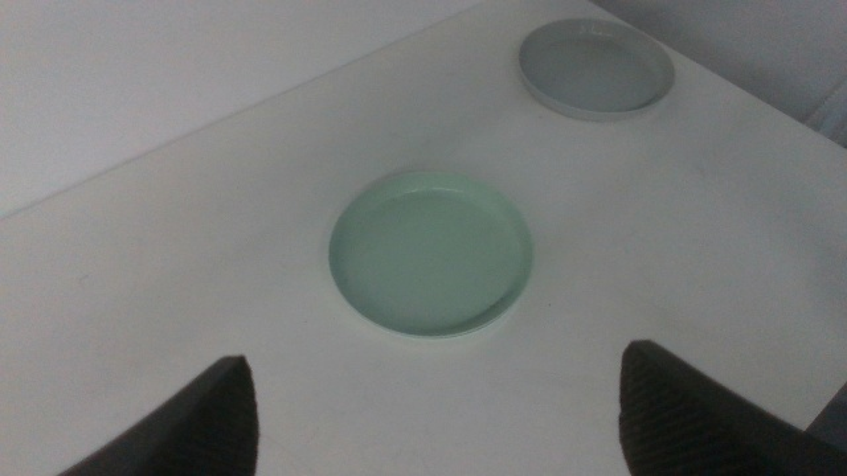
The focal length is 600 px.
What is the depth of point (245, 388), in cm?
10.5
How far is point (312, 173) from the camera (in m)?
0.64
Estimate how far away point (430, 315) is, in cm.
52.6
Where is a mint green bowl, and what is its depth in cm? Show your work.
Pixel: (430, 243)
Edges: (330, 254), (531, 254)
Size in pixels = 531 − 330 = 201 px
Physical size ≈ 18.8 cm
Distance = focal length × physical size / size in pixels = 600 × 18.8 / 201 = 56.1 cm
